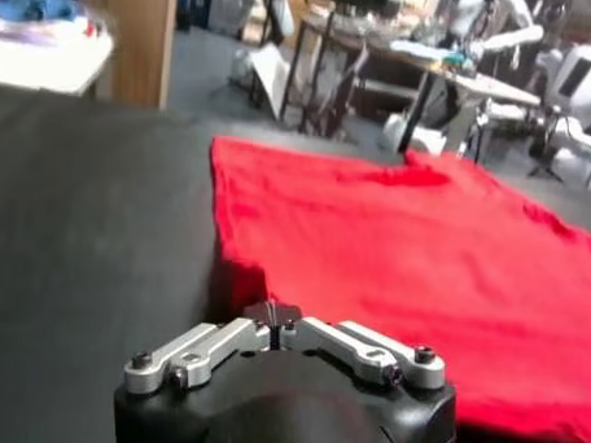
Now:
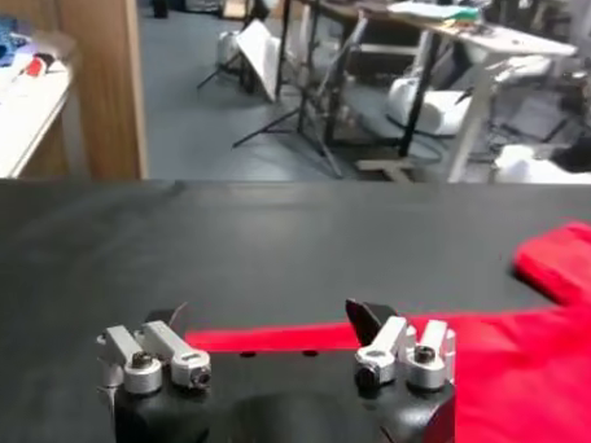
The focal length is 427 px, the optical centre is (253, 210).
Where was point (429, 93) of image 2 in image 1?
[418, 130]
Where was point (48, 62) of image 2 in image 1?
[98, 29]
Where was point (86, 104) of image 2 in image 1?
[119, 77]
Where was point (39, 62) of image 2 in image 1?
[92, 28]
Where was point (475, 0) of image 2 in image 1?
[468, 52]
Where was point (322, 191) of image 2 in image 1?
[300, 138]
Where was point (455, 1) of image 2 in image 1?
[452, 51]
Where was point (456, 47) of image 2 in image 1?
[450, 94]
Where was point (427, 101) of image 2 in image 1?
[415, 137]
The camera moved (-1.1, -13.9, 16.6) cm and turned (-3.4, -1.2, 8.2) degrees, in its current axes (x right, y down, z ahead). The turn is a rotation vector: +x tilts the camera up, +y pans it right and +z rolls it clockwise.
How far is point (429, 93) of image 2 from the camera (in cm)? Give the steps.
Match in image 1: (418, 130)
Lens distortion: small
With the camera's turn undone = (418, 130) rotated by (3.4, 1.2, -8.2) degrees = (416, 79)
Shift in y = 79 - 93 = -14 px
Pixels from centre = 79 - 210 = -131 px
Depth = (focal length * move down - pixels from centre * move ahead) / shift = (427 * (-13.9) - (-131) * 16.6) / (-14) = (-5935.3 - (-2174.6)) / (-14) = -3760.7 / (-14) = 268.6 cm
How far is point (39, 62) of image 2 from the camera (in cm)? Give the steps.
Match in image 1: (92, 28)
Lens distortion: small
With the camera's turn undone = (92, 28) rotated by (3.4, 1.2, -8.2) degrees = (72, 24)
Shift in y = 24 - 62 = -38 px
Pixels from centre = 24 - 210 = -186 px
Depth = (focal length * move down - pixels from centre * move ahead) / shift = (427 * (-13.9) - (-186) * 16.6) / (-38) = (-5935.3 - (-3087.6)) / (-38) = -2847.7 / (-38) = 74.9 cm
